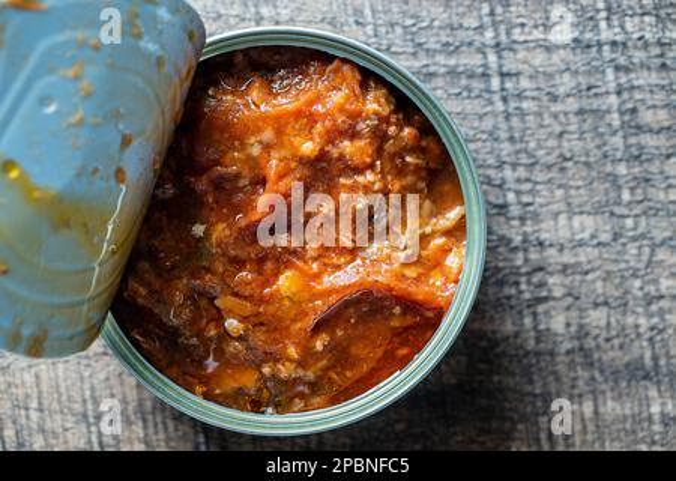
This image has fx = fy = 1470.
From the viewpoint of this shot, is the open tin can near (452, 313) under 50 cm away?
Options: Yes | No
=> Yes
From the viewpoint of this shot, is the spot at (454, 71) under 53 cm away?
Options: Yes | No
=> Yes
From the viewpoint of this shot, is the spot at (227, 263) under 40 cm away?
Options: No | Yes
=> Yes
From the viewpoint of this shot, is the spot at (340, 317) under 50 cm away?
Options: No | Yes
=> Yes
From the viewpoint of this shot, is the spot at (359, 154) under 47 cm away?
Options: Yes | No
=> Yes
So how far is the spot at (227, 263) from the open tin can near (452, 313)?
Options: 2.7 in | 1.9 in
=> 1.9 in
